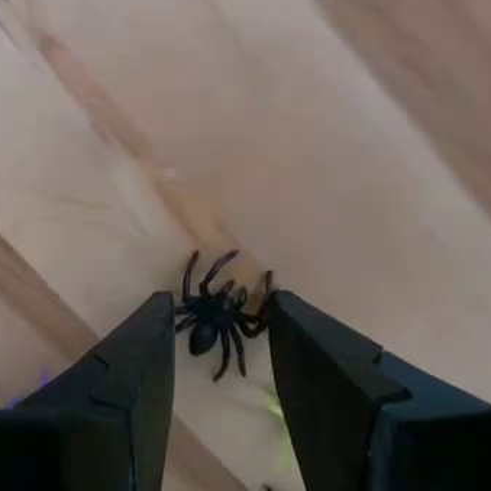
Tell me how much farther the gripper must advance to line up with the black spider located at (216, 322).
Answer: 5 millimetres along the approach axis.
